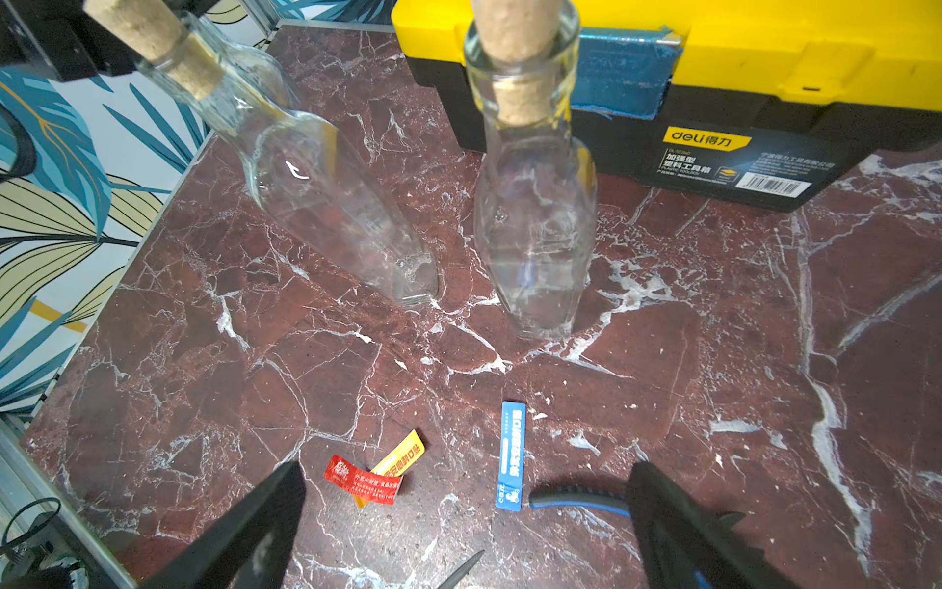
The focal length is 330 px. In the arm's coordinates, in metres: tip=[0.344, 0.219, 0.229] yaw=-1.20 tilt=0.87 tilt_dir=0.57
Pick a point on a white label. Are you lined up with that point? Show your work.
White label: at (760, 182)
Going straight down, the gripper lands at: (518, 448)
Offset right in the picture: about 0.209 m
Offset up in the picture: about 0.189 m
Picture right, in the arm's axes = (cos(yaw), sin(yaw)) = (cos(-1.20), sin(-1.20)) = (0.362, -0.932)
Picture up, in the arm's axes = (-sin(yaw), cos(yaw)) = (0.932, 0.362)
Move = offset right * picture right + offset up * picture up = 0.209 * (0.362, -0.932) + 0.189 * (0.932, 0.362) = (0.252, -0.126) m
Goal = tip + move = (0.344, 0.219) + (0.252, -0.126) = (0.596, 0.093) m
Distance to move = sqrt(0.252^2 + (-0.126)^2) = 0.282 m
Lined up (within 0.02 m)? 0.282 >= 0.02, so no
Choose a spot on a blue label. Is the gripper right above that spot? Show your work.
Blue label: at (515, 410)
Going straight down, the gripper lands at: (518, 448)
Offset right in the picture: about 0.000 m
Offset up in the picture: about 0.030 m
Picture right, in the arm's axes = (cos(yaw), sin(yaw)) = (cos(-1.20), sin(-1.20)) = (0.362, -0.932)
Picture up, in the arm's axes = (-sin(yaw), cos(yaw)) = (0.932, 0.362)
Move = offset right * picture right + offset up * picture up = 0.000 * (0.362, -0.932) + 0.030 * (0.932, 0.362) = (0.028, 0.011) m
Goal = tip + move = (0.344, 0.219) + (0.028, 0.011) = (0.372, 0.230) m
Distance to move = sqrt(0.028^2 + 0.011^2) = 0.030 m
Lined up (within 0.02 m)? 0.030 >= 0.02, so no
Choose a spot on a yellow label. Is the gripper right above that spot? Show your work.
Yellow label: at (694, 138)
Going straight down, the gripper lands at: (518, 448)
Offset right in the picture: about 0.154 m
Offset up in the picture: about 0.211 m
Picture right, in the arm's axes = (cos(yaw), sin(yaw)) = (cos(-1.20), sin(-1.20)) = (0.362, -0.932)
Picture up, in the arm's axes = (-sin(yaw), cos(yaw)) = (0.932, 0.362)
Move = offset right * picture right + offset up * picture up = 0.154 * (0.362, -0.932) + 0.211 * (0.932, 0.362) = (0.252, -0.067) m
Goal = tip + move = (0.344, 0.219) + (0.252, -0.067) = (0.596, 0.152) m
Distance to move = sqrt(0.252^2 + (-0.067)^2) = 0.261 m
Lined up (within 0.02 m)? 0.261 >= 0.02, so no
